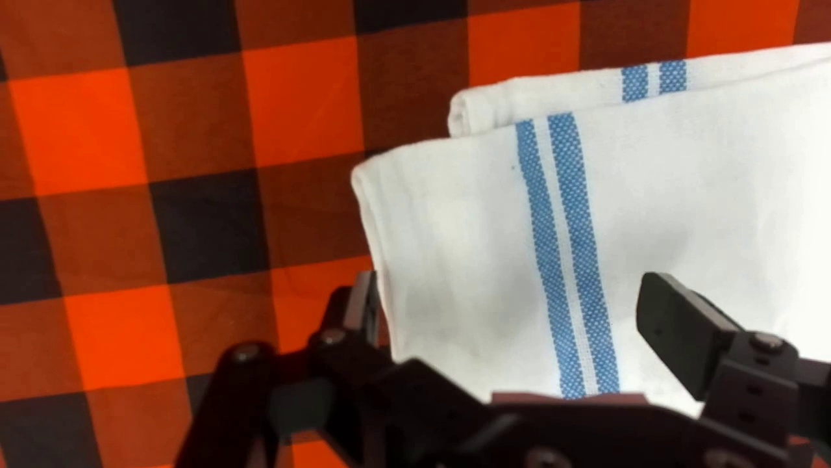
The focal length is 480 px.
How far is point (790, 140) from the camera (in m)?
0.176
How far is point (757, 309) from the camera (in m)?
0.192
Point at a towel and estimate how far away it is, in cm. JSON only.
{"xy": [523, 215], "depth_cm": 17.6}
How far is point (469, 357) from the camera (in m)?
0.186
